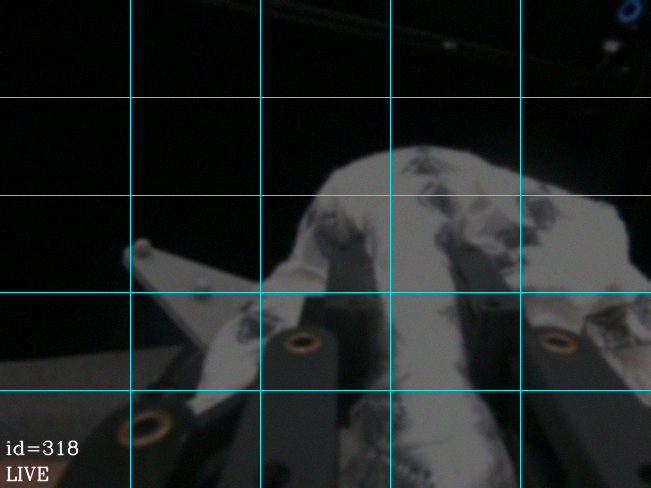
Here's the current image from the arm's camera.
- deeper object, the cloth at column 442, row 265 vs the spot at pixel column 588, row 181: The spot at pixel column 588, row 181
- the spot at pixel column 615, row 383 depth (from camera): 5.7 cm
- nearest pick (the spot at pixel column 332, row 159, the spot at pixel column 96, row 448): The spot at pixel column 96, row 448
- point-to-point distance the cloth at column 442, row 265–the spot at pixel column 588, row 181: 166.6 cm
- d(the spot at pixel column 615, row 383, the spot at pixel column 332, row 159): 117.4 cm
